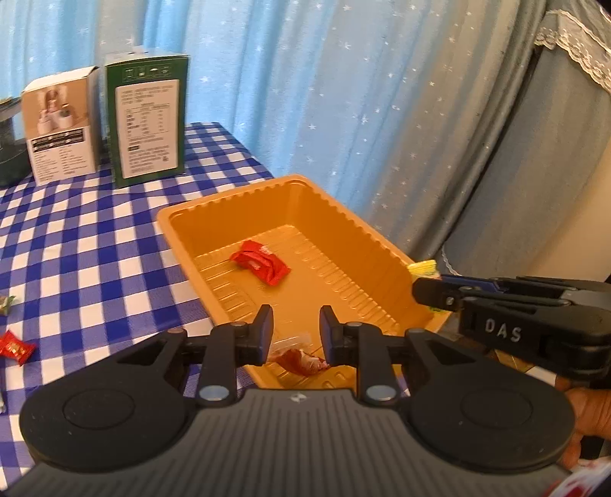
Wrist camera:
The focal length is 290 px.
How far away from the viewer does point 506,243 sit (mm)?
It's roughly 876 millimetres from the lens.
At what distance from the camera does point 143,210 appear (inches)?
It's 14.4 inches away.
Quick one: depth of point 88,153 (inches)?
15.1 inches.
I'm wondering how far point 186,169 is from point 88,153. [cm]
19.4 centimetres
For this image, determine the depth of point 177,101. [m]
Somewhere near 0.365 metres.
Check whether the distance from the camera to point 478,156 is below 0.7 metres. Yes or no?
No
